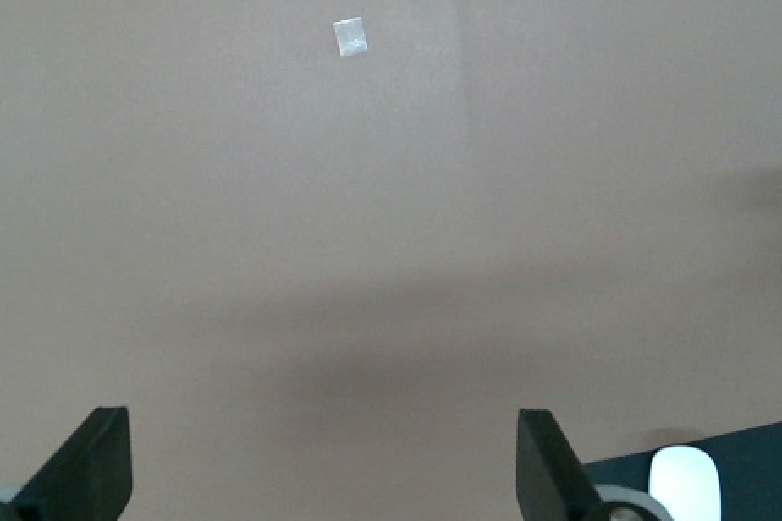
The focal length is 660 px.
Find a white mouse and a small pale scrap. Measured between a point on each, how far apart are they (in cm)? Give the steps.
White mouse: at (686, 482), depth: about 55.2 cm
Small pale scrap: at (351, 29), depth: about 55.8 cm
Gap across the image: about 47.9 cm
Depth gap = 55.8 - 55.2 = 0.6 cm
Total distance = sqrt(gap across the image^2 + depth gap^2) = sqrt(47.9^2 + 0.6^2) = 47.9 cm
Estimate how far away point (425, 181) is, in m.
0.561
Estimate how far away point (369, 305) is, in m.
0.568
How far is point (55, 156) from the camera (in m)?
0.574
